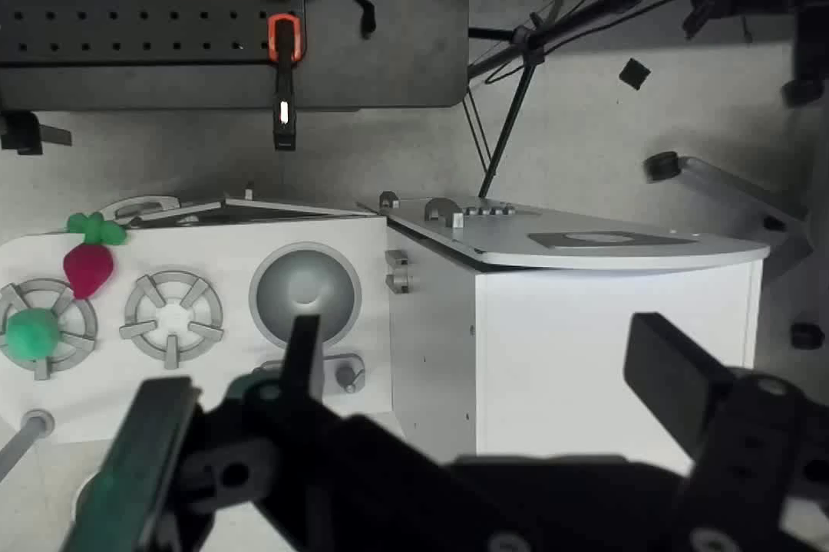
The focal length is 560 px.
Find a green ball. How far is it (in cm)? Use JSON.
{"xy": [30, 326], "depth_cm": 70.6}
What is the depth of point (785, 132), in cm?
137.1
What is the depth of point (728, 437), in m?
0.093
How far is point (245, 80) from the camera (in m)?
0.632
